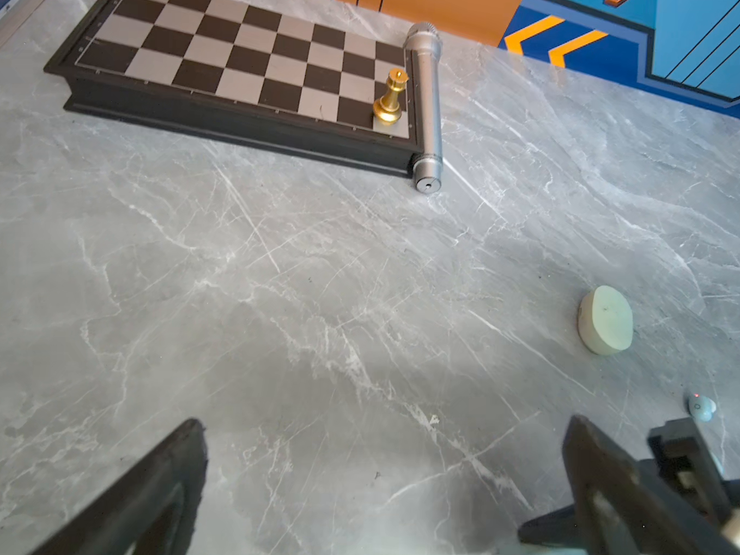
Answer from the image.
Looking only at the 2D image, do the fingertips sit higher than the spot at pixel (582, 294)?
No.
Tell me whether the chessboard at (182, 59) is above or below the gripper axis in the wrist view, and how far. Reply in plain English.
67 mm up.
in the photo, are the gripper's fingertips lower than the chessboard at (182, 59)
Yes.
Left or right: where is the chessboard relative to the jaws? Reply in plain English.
The chessboard? left.
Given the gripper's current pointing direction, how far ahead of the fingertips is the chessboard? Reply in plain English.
300 mm ahead.
